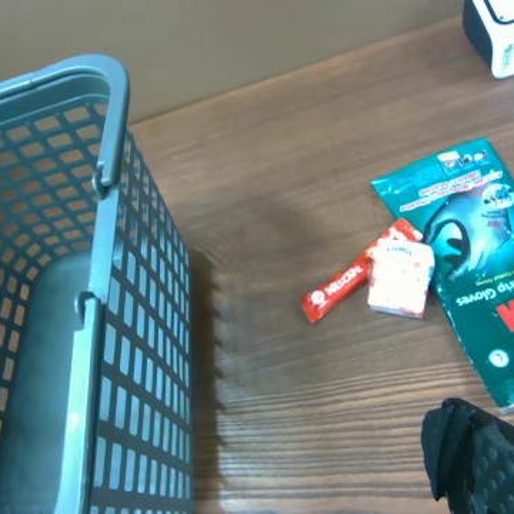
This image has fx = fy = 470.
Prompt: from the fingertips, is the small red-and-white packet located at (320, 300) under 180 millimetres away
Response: No.

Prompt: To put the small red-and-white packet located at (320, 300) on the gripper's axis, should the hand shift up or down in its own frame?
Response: Down.

